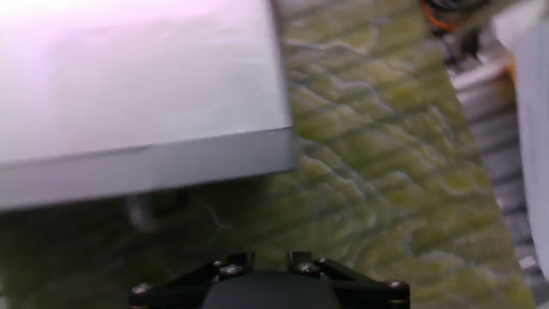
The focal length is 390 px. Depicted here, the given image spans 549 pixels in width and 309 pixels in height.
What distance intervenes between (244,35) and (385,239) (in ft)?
1.14

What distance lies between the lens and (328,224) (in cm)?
48.3

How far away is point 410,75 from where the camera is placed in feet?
1.66

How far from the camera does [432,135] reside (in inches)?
19.61

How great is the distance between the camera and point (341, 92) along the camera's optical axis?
0.50 metres

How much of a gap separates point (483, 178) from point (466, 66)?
14.6 centimetres

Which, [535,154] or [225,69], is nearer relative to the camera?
[225,69]

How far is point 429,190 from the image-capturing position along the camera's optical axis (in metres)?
0.49

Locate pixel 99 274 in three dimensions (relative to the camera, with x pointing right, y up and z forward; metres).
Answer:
(-0.213, -0.148, 0.469)

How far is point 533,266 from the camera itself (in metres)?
0.48

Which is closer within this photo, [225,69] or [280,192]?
[225,69]

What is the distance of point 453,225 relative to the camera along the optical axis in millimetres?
486

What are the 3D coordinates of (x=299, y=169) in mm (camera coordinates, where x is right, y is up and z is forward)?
(29, -23, 489)

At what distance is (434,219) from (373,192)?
0.08 m

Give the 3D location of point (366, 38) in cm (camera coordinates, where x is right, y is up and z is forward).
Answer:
(11.7, 14.7, 50.8)

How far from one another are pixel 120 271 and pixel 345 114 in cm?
33.8

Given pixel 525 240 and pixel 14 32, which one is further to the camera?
pixel 525 240

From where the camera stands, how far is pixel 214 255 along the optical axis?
474 millimetres

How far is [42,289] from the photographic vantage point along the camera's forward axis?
0.47 m

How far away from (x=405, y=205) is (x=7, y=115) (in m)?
0.42

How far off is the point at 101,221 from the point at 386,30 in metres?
0.43
